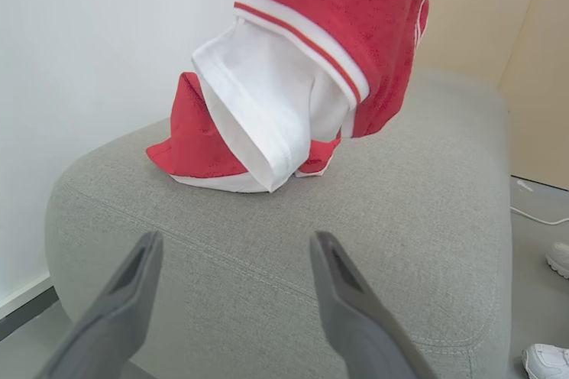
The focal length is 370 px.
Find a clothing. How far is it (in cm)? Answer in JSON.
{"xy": [302, 72], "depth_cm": 24.8}
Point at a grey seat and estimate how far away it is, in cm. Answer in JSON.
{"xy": [407, 198], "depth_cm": 42.0}
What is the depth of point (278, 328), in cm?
34.2
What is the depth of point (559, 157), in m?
1.244
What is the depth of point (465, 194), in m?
0.453
